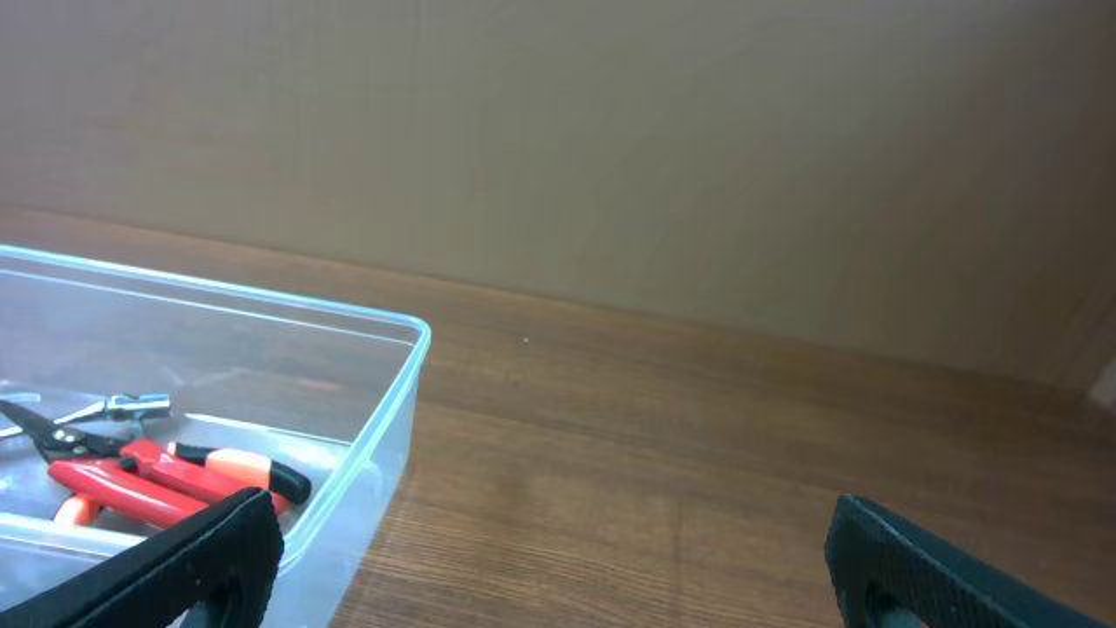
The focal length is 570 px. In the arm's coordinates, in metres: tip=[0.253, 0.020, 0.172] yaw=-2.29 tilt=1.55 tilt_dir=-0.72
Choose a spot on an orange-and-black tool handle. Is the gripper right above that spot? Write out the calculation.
Orange-and-black tool handle: pixel (238, 463)
Where the gripper would land: below the picture
Offset right in the picture ~ -0.158 m
Offset up in the picture ~ 0.181 m
Picture right, in the arm's axes = (cos(yaw), sin(yaw)) = (cos(-2.29), sin(-2.29)) = (-0.659, -0.752)
Picture up, in the arm's axes = (-sin(yaw), cos(yaw)) = (0.752, -0.659)
Move = offset right * picture right + offset up * picture up = -0.158 * (-0.659, -0.752) + 0.181 * (0.752, -0.659) = (0.240, 0.000) m
New position = tip + move = (0.253, 0.020) + (0.240, 0.000) = (0.493, 0.020) m
Length of the move = sqrt(0.240**2 + 0.000**2) = 0.240 m
Lined up (within 0.02 m)? 0.240 >= 0.02, so no
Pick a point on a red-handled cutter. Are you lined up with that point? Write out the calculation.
Red-handled cutter: pixel (122, 473)
Where the gripper would land: below the picture
Offset right in the picture ~ -0.198 m
Offset up in the picture ~ 0.149 m
Picture right, in the arm's axes = (cos(yaw), sin(yaw)) = (cos(-2.29), sin(-2.29)) = (-0.659, -0.752)
Picture up, in the arm's axes = (-sin(yaw), cos(yaw)) = (0.752, -0.659)
Move = offset right * picture right + offset up * picture up = -0.198 * (-0.659, -0.752) + 0.149 * (0.752, -0.659) = (0.243, 0.051) m
New position = tip + move = (0.253, 0.020) + (0.243, 0.051) = (0.496, 0.071) m
Length of the move = sqrt(0.243**2 + 0.051**2) = 0.248 m
Lined up (within 0.02 m)? 0.248 >= 0.02, so no
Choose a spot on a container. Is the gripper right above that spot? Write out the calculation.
Container: pixel (285, 368)
Where the gripper would land: below the picture
Offset right in the picture ~ -0.155 m
Offset up in the picture ~ 0.241 m
Picture right, in the arm's axes = (cos(yaw), sin(yaw)) = (cos(-2.29), sin(-2.29)) = (-0.659, -0.752)
Picture up, in the arm's axes = (-sin(yaw), cos(yaw)) = (0.752, -0.659)
Move = offset right * picture right + offset up * picture up = -0.155 * (-0.659, -0.752) + 0.241 * (0.752, -0.659) = (0.283, -0.042) m
New position = tip + move = (0.253, 0.020) + (0.283, -0.042) = (0.536, -0.022) m
Length of the move = sqrt(0.283**2 + (-0.042)**2) = 0.286 m
Lined up (within 0.02 m)? 0.286 >= 0.02, so no
